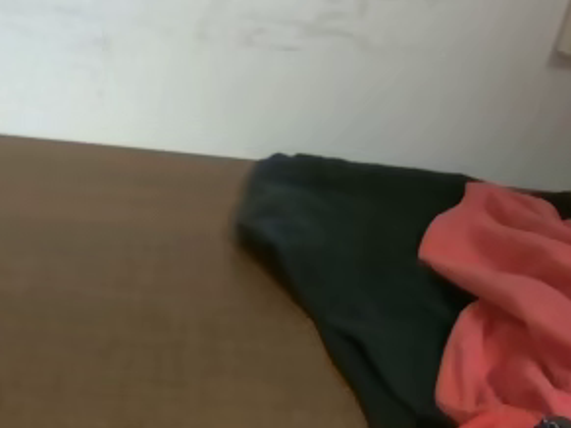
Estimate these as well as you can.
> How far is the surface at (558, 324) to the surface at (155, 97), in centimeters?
39.4 cm
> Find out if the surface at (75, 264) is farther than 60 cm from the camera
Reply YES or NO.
NO
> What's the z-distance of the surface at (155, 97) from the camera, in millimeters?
595 mm
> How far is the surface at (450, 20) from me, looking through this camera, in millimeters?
593 mm
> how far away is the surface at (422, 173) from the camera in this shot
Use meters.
0.635 m
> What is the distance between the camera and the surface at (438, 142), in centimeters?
65.3 cm
